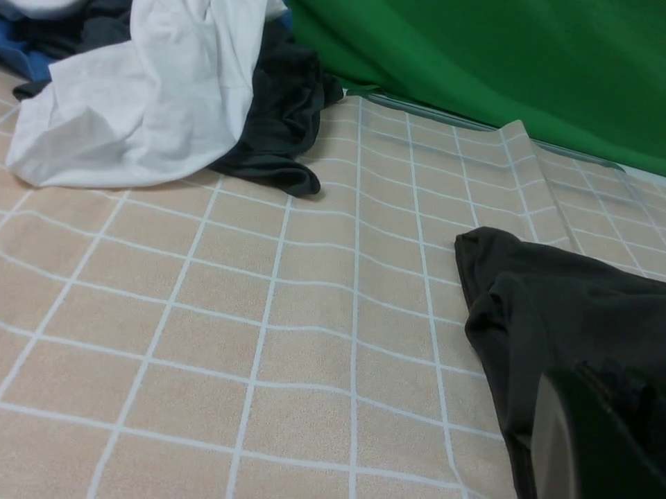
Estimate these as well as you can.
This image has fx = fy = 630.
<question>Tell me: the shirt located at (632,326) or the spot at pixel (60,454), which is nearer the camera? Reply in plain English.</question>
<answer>For the shirt located at (632,326) versus the spot at pixel (60,454), closer to the camera is the spot at pixel (60,454).</answer>
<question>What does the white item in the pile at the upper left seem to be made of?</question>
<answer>Soft fabric</answer>
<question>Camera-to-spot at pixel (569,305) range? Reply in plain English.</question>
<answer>The estimated depth of the spot at pixel (569,305) from the camera is 35.0 cm.</answer>
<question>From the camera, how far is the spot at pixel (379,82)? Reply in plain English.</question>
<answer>The spot at pixel (379,82) lies at roughly 64.2 cm from the camera.</answer>
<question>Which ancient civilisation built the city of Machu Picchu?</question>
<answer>The Inca</answer>
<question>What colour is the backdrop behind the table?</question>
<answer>Green</answer>
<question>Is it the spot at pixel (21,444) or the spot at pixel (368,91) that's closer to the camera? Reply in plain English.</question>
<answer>Of the spot at pixel (21,444) and the spot at pixel (368,91), the camera is closer to the spot at pixel (21,444).</answer>
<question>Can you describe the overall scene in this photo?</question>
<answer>A surface covered with a beige cloth with a pale grid pattern fills most of the view. Crumpled white, black and blue fabric is piled at the upper left, and more dark fabric lies at the right near a dark gripper. A green backdrop hangs behind the surface.</answer>
